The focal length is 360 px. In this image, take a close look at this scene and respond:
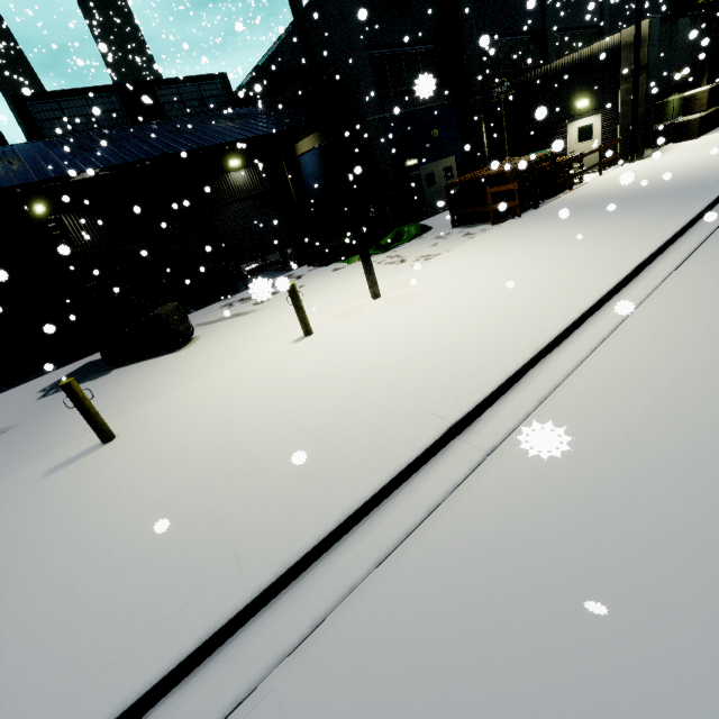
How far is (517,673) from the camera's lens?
2150 millimetres

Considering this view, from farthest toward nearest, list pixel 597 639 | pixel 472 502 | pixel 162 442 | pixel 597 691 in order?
pixel 162 442 → pixel 472 502 → pixel 597 639 → pixel 597 691

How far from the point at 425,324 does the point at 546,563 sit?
4.46 meters

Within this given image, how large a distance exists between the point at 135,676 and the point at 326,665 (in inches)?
51.6

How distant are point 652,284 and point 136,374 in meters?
11.3

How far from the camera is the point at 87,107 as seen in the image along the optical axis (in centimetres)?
1856

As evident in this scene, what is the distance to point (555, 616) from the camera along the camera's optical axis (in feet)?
7.70

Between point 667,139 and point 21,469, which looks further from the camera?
point 667,139

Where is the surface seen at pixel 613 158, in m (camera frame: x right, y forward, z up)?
(11.88, 16.78, 9.36)

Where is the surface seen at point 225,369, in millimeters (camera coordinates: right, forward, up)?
(-2772, 7422, -197)

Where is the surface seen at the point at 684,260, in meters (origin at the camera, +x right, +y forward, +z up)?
(5.81, 6.42, 1.77)

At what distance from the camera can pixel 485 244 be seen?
1047cm

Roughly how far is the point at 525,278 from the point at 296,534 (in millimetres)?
6403

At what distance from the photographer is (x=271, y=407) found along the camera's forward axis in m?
5.39

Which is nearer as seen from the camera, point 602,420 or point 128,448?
point 602,420

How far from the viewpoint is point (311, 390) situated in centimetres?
551

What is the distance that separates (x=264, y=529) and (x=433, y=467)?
174cm

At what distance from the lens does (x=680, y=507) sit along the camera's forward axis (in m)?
2.73

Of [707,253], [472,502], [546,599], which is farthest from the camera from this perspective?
[707,253]

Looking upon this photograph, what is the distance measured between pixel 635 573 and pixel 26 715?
4287mm

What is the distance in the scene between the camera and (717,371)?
3.85 metres

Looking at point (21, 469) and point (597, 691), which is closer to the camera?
point (597, 691)

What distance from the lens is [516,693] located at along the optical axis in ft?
6.81
